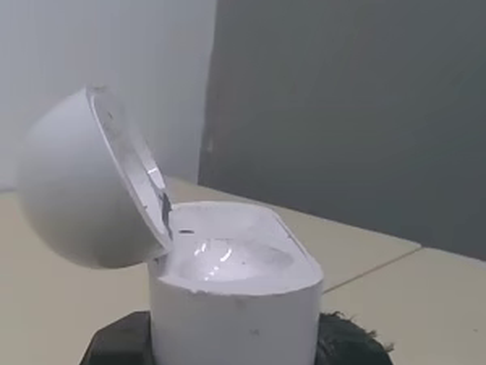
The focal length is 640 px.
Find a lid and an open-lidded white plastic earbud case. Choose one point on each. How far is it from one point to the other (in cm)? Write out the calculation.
Lid: pixel (91, 184), depth: about 6.9 cm
Open-lidded white plastic earbud case: pixel (253, 349), depth: about 7.0 cm
Offset across the image: about 2.5 cm
Depth offset = 7.0 - 6.9 = 0.1 cm
Straight-line distance = sqrt(offset across the image^2 + depth offset^2) = sqrt(2.5^2 + 0.1^2) = 2.5 cm
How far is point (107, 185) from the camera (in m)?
0.069
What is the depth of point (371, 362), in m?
0.076
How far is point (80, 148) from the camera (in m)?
0.069
